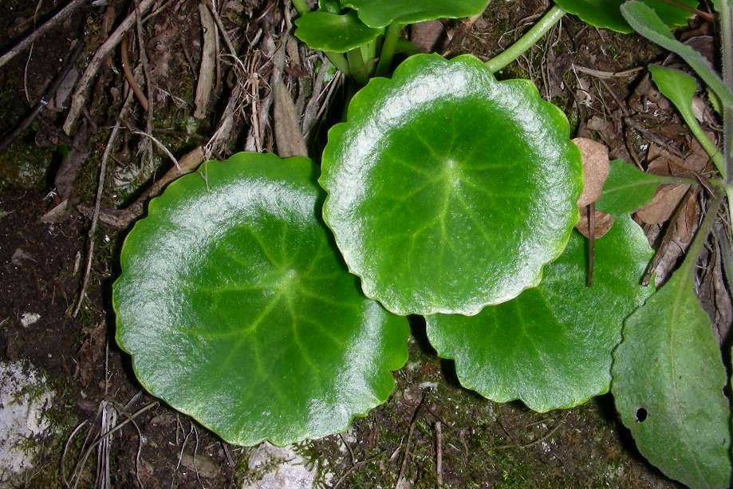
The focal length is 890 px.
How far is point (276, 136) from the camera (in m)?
0.19
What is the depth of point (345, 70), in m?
0.19
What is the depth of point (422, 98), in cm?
16.2
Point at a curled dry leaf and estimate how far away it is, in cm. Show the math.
Pixel: (592, 170)
Edge pixels: (582, 232), (592, 140)
Apparent size = √((592 - 582)² + (232 - 140)²) = 93 px
True size ≈ 1.8 cm
Distance = focal length × true size / apparent size = 890 × 1.8 / 93 = 17.2 cm
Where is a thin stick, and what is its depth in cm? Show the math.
Pixel: (99, 203)
Edge pixels: (74, 317), (128, 91)
Apparent size = √((128 - 74)² + (317 - 91)²) = 232 px
True size ≈ 4.9 cm
Distance = focal length × true size / apparent size = 890 × 4.9 / 232 = 18.8 cm
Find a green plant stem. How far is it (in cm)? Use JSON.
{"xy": [726, 33], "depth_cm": 17.1}
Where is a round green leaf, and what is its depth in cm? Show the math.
Pixel: (252, 308)
Edge pixels: (167, 190), (343, 427)
Apparent size = √((343 - 167)² + (427 - 190)²) = 295 px
True size ≈ 5.7 cm
Distance = focal length × true size / apparent size = 890 × 5.7 / 295 = 17.2 cm
